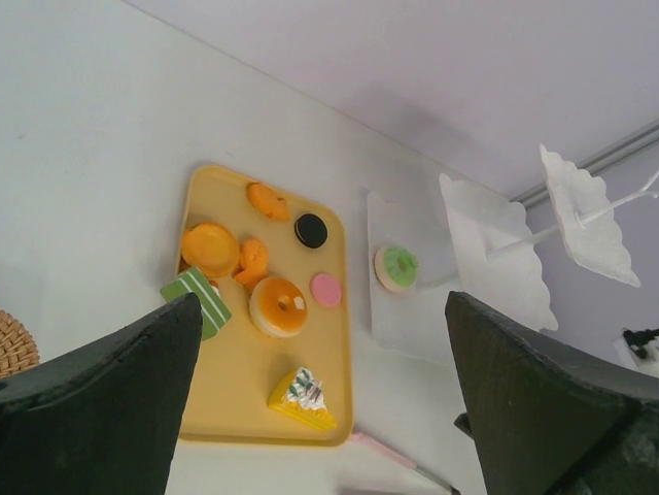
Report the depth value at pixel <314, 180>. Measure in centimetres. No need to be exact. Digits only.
65
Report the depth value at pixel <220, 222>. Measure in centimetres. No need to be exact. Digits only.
52
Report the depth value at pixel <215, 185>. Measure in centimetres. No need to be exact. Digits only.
54
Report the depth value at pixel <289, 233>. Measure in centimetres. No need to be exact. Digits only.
57
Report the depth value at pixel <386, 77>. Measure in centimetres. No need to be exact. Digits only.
70
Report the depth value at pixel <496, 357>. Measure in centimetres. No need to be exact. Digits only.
11
